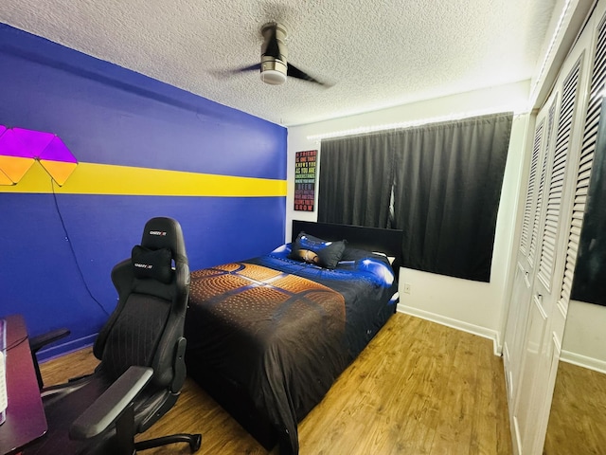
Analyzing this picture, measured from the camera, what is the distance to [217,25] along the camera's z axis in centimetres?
167

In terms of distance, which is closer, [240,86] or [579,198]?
[579,198]

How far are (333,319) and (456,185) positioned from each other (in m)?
1.99

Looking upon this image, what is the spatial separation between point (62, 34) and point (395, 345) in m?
3.79

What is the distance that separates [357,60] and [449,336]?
281 cm

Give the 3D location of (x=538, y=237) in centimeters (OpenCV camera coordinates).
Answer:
(132, 6, 139)

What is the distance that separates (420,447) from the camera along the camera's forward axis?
4.72 feet

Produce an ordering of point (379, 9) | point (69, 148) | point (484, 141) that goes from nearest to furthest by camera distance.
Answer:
1. point (379, 9)
2. point (69, 148)
3. point (484, 141)

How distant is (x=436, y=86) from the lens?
248cm

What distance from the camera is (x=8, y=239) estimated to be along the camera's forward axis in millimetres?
1895

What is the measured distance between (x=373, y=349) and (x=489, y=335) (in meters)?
1.29

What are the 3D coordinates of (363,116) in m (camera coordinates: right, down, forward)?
(0.80, -1.47, 3.28)

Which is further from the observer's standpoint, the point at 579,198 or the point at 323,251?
the point at 323,251

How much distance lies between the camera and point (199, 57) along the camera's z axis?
81.6 inches

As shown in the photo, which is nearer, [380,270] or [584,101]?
[584,101]

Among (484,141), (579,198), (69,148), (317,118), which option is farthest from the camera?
(317,118)

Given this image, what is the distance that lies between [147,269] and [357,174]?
269 cm

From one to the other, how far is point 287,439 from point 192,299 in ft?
3.66

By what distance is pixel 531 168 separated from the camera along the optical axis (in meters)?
1.99

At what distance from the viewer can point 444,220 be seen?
106 inches

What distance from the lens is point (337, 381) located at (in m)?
1.95

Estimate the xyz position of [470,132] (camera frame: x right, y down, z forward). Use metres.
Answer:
(1.72, -0.98, 2.55)

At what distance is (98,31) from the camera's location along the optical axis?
1792mm
